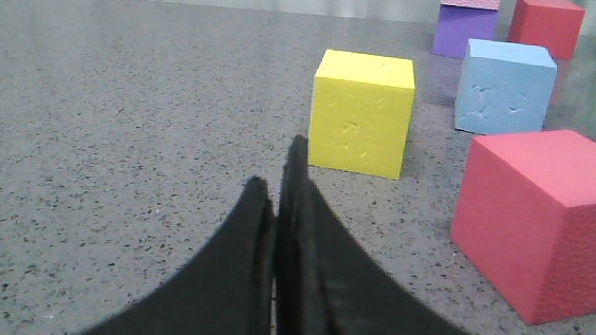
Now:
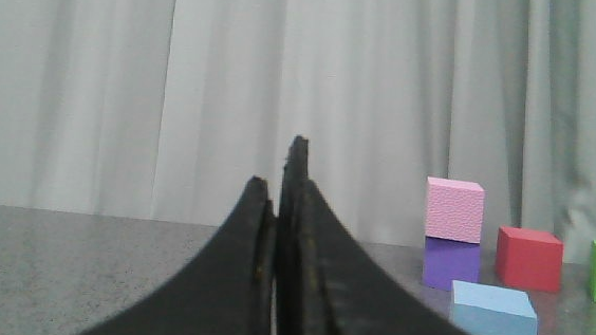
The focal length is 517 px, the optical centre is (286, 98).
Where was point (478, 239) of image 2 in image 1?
[496, 5]
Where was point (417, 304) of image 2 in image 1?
on the gripper
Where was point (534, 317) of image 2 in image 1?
[553, 67]
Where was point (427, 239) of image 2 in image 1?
[442, 8]
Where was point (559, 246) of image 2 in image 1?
[579, 12]
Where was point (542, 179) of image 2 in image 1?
out of view
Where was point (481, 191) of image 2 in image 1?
out of view
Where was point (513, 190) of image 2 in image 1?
out of view
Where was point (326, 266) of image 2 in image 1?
on the gripper
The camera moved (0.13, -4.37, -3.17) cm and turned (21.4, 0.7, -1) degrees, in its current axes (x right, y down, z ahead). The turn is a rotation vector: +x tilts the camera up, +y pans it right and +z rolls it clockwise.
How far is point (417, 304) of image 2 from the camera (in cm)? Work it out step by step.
Same point in image 1: it moves with the camera, so can't triangulate
Estimated depth: about 7.1 cm
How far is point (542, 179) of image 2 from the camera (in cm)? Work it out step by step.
Same point in image 1: out of view, so can't triangulate
Estimated depth: about 76.4 cm
